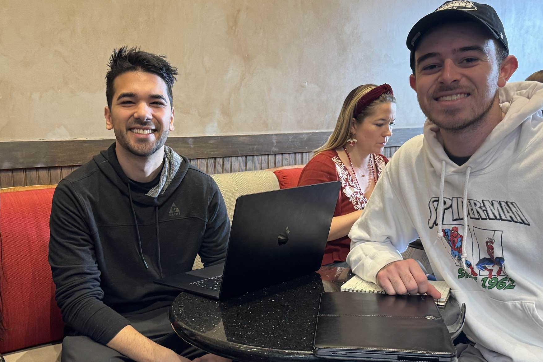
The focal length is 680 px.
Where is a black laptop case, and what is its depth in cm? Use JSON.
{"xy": [382, 329], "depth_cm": 115.1}
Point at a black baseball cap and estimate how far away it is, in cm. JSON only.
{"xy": [457, 15], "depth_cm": 133.2}
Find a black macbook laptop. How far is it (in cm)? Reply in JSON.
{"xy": [267, 242], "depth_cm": 134.2}
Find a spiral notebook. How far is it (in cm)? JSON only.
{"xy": [375, 289], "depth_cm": 140.0}
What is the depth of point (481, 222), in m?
1.37
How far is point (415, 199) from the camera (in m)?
1.52
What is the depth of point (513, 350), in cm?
130.4
